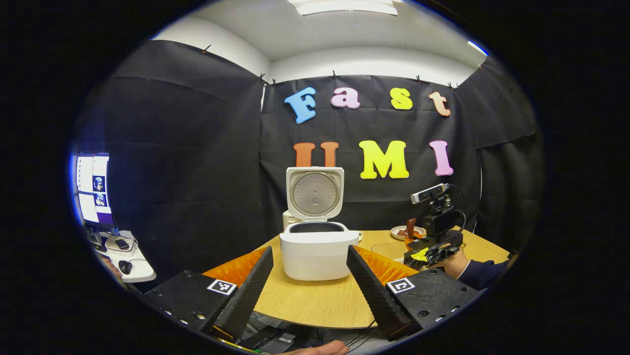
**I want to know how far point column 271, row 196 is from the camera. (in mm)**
Around 1105 millimetres.

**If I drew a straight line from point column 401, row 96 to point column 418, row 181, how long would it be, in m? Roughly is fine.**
Around 0.78 metres.

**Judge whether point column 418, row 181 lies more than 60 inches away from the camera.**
No.

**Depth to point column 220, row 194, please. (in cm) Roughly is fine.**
Around 82 centimetres.

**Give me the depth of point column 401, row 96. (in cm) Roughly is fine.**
Around 95 centimetres.

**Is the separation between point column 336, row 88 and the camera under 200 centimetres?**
Yes.

